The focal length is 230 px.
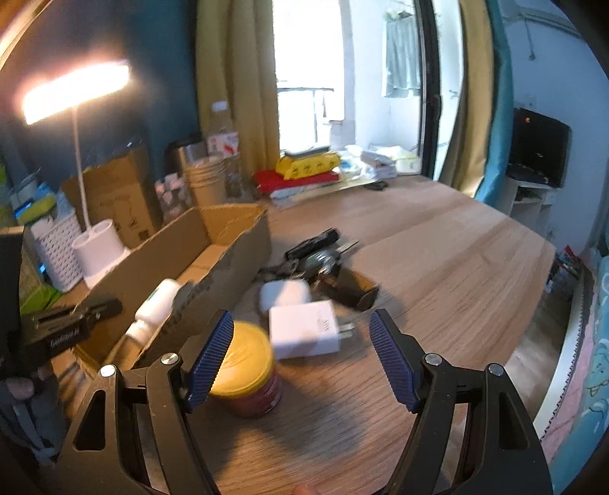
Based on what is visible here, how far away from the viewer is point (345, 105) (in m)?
2.000

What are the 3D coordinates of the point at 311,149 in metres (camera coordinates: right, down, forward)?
(0.023, -0.213, 0.472)

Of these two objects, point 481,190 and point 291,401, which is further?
point 481,190

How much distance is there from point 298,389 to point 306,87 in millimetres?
2383

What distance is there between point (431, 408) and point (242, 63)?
0.575m

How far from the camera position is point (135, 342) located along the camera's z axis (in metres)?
0.170

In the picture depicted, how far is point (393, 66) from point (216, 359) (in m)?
2.063

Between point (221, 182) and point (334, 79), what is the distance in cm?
217.6

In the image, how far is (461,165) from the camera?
863mm

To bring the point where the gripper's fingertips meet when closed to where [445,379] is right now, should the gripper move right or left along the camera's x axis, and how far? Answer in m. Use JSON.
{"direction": "right", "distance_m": 0.047}

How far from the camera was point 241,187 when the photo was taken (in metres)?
0.499

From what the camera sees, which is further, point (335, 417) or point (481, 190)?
point (481, 190)

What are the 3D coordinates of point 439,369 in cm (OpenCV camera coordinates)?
(4.8, 4.2, 6.4)

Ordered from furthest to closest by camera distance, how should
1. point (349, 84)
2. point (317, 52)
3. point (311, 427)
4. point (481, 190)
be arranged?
point (349, 84)
point (317, 52)
point (481, 190)
point (311, 427)

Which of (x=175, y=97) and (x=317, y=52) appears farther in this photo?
(x=317, y=52)

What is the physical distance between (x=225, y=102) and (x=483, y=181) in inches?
40.34

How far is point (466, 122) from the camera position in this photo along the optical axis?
74.9 cm

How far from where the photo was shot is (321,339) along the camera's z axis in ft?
0.595

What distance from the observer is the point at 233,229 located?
0.323 meters

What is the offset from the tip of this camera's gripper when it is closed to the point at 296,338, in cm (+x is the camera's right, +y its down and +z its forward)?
(-0.5, 3.6, 5.2)

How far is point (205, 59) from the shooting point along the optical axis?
1.080 feet

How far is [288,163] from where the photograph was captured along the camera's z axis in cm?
47.4

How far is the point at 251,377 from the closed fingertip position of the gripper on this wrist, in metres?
0.049

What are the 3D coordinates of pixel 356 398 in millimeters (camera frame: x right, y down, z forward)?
(44, 118, 156)

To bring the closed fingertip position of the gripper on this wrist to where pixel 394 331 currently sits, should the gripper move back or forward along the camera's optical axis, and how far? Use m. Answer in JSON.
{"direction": "back", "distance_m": 0.039}

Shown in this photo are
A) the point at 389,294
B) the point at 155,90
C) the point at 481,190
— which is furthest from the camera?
the point at 481,190

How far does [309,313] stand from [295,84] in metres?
2.288
